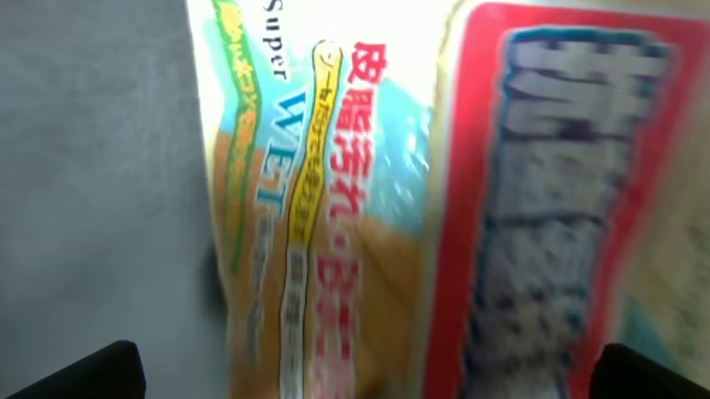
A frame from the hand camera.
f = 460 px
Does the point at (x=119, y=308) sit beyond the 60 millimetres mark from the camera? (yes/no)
yes
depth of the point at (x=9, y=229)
10.3 centimetres
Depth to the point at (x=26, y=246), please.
10.5 centimetres
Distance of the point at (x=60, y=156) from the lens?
9.7 centimetres
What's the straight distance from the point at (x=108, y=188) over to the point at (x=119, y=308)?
3.1 centimetres
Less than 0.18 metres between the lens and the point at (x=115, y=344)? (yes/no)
yes
